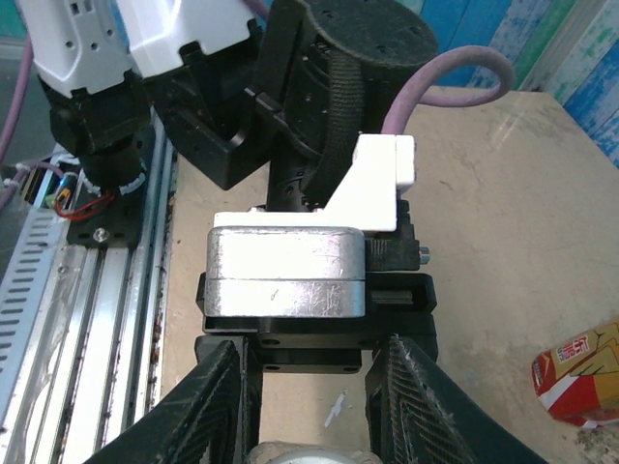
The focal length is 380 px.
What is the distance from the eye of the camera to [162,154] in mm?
499

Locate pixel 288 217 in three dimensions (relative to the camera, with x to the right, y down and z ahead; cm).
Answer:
(-0.6, -0.3, 10.5)

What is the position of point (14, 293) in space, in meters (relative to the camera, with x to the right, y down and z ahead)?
(-0.282, 0.061, 0.358)

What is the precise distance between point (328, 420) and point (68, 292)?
0.275 m

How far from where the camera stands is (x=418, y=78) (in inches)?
4.83

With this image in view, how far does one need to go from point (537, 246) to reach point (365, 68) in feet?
1.523

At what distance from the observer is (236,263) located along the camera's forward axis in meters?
0.095

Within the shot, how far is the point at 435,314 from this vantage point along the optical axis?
41.2cm

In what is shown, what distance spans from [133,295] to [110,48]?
8.91 inches

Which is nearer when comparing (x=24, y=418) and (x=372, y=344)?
(x=372, y=344)

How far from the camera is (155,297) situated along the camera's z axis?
1.260 ft

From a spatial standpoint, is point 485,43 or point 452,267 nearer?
point 452,267

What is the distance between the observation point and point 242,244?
9.6 centimetres

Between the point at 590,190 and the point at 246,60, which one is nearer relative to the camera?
the point at 246,60

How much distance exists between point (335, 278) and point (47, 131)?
55.2cm

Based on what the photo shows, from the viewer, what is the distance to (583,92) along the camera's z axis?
0.709 m

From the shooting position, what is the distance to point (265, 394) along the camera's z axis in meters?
0.066
